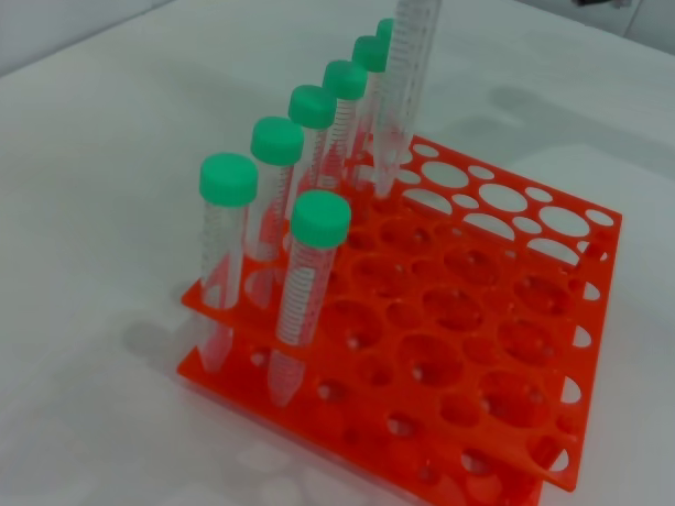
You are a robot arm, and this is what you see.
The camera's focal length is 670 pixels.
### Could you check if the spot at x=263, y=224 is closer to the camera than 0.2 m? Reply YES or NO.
NO

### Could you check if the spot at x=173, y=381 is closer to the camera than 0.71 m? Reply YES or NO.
YES

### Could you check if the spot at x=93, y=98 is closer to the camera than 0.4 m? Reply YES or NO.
NO

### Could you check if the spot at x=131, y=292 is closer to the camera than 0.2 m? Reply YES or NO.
NO

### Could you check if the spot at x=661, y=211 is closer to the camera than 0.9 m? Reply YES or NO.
YES

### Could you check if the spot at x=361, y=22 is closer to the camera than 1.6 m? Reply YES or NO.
YES

